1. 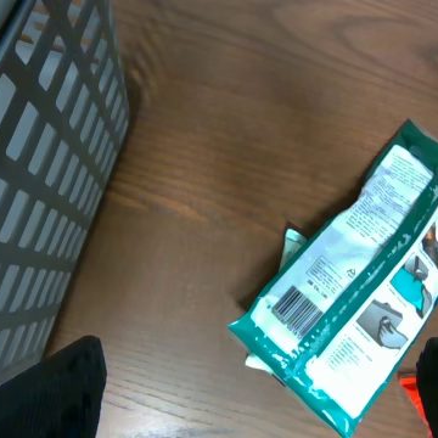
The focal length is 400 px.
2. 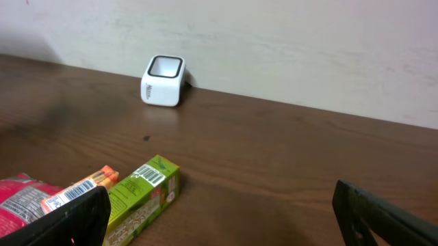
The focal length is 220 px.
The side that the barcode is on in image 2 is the left.
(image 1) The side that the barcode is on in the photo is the right.
